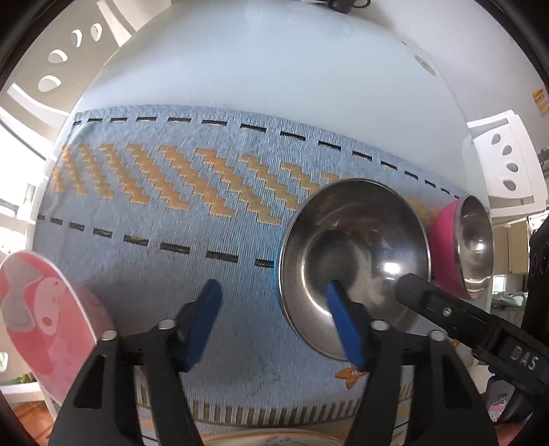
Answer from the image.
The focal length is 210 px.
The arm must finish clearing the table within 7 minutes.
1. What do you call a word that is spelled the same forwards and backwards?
It is called a palindrome.
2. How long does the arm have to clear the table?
7 minutes.
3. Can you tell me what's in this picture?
A black gripper is held over a white table with a patterned blue-grey mat, a shiny grey bowl-like container and two pink containers.
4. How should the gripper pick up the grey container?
Gently, by its rim.
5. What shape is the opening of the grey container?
Its opening is round.
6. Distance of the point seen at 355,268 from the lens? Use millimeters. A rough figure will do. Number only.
150
